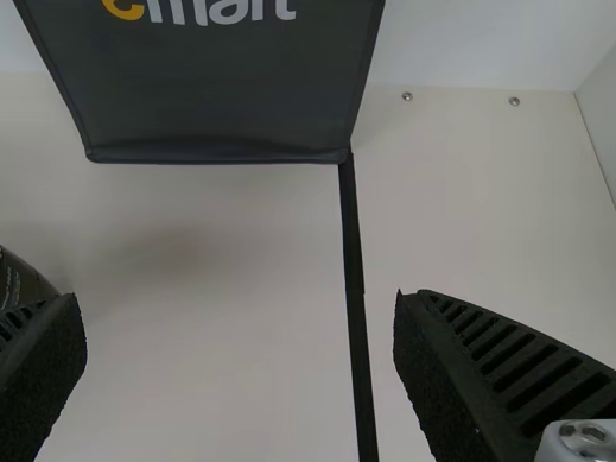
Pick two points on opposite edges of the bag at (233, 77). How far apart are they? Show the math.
True span ~ 29.0 cm
Edge pixels: (52, 77), (366, 77)
Span in the image = 366 - 52 = 314 px
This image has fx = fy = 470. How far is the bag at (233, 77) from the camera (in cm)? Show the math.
Distance from the camera = focal length * true span / span in the image = 470 * 29.0 / 314 = 43.4 cm
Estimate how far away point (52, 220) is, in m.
0.492
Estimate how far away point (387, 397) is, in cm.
43.0
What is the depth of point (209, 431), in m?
0.410
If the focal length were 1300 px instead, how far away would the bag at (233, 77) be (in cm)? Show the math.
Distance from the camera = focal length * true span / span in the image = 1300 * 29.0 / 314 = 120.1 cm
